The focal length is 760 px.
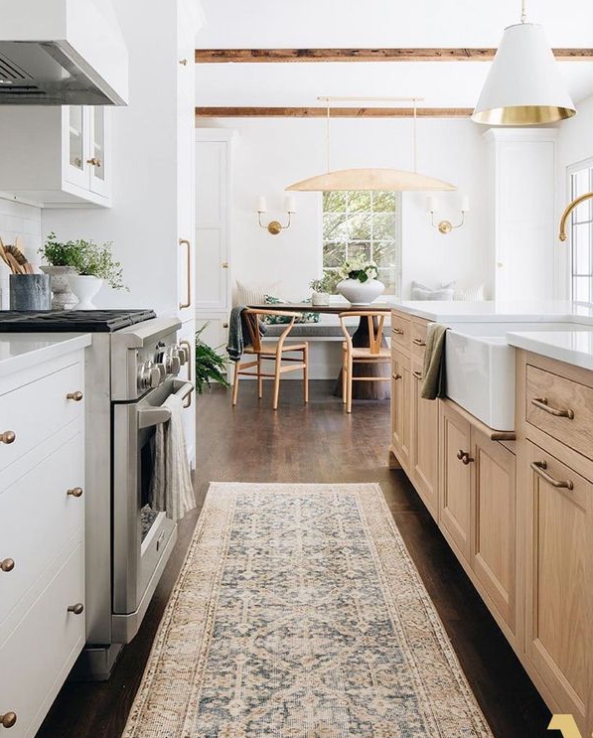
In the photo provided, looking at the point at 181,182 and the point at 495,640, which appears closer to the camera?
the point at 495,640

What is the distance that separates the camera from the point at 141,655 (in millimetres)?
2058

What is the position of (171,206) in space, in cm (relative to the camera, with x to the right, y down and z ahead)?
(-57, -75, 346)

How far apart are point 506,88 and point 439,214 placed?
504cm

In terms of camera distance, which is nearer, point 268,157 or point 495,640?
point 495,640

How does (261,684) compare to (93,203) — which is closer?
(261,684)

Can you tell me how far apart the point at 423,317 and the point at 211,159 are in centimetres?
485

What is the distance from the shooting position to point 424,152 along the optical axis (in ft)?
25.6

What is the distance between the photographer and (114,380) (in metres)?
1.97

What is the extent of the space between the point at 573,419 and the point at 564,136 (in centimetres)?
663

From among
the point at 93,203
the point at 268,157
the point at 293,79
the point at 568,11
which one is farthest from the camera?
the point at 268,157

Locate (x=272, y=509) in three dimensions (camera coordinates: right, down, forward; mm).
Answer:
(-105, 616, 3363)

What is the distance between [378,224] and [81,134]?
541 centimetres

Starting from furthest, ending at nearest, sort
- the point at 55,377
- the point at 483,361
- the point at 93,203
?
the point at 93,203 → the point at 483,361 → the point at 55,377

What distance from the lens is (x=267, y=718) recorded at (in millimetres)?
1714

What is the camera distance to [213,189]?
7.38 metres

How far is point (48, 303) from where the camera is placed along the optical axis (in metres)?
2.64

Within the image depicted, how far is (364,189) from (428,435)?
3690mm

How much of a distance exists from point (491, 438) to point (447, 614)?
648mm

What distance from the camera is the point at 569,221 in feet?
24.5

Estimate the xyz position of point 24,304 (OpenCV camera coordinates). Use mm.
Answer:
(-920, -219, 2560)

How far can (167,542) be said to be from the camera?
8.19 feet

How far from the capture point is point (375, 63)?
19.1 ft
